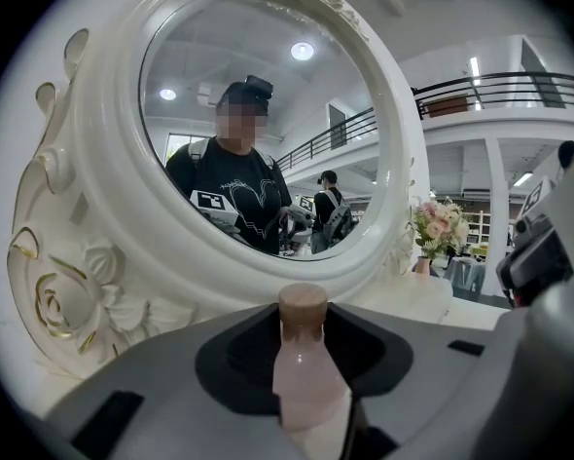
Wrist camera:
### depth of the spot at pixel (x=218, y=246)
(in cm)
9.4 centimetres from the camera.

### Guess how far the spot at pixel (x=296, y=293) is from the lens. (in cm)
9.4 centimetres.

### Camera distance of the spot at pixel (x=391, y=279) in cm?
About 27.6 centimetres.

### please estimate depth for the spot at pixel (x=343, y=249)
(in cm)
Somewhere near 21.5 centimetres.

### Depth reading at the spot at pixel (x=357, y=299) in cm?
It's about 19.5 centimetres away.

